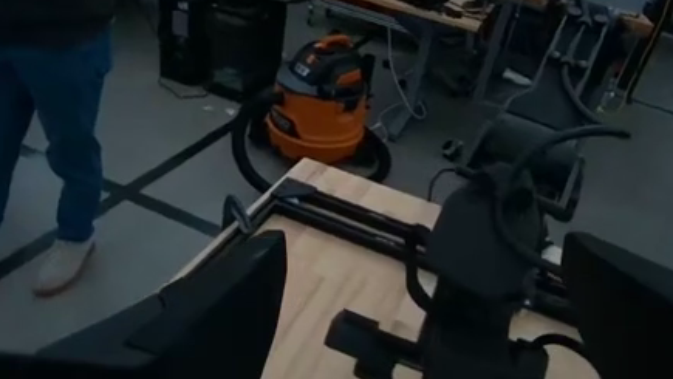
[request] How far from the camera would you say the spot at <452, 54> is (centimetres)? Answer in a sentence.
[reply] The estimated depth of the spot at <452, 54> from the camera is 354.6 centimetres.
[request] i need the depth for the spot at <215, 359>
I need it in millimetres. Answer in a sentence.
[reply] In this image, the depth of the spot at <215, 359> is roughly 75 millimetres.
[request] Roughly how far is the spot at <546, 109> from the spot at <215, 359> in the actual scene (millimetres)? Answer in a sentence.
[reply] Measured in 3D, the distance from the spot at <546, 109> to the spot at <215, 359> is 347 millimetres.
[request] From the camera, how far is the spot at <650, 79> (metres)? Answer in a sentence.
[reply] Seen from the camera, the spot at <650, 79> lies at a depth of 4.621 metres.
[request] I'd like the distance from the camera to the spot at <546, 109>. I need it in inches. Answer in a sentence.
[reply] The spot at <546, 109> is at a depth of 14.2 inches.
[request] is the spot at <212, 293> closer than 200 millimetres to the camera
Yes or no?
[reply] Yes.
